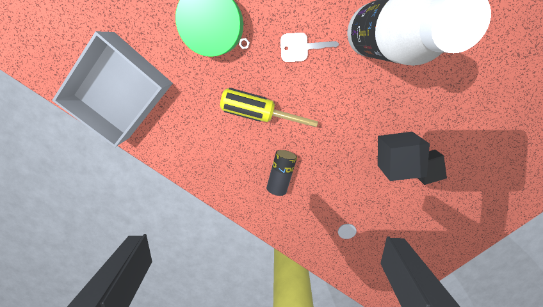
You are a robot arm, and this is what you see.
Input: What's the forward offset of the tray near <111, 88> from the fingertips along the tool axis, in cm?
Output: 21.7 centimeters.
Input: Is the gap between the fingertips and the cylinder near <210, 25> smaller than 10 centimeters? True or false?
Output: False.
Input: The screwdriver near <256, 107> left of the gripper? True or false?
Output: True.
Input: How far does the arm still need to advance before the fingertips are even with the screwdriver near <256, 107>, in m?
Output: 0.191 meters.
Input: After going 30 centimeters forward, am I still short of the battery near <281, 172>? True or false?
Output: False.
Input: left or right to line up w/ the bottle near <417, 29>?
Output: Right.
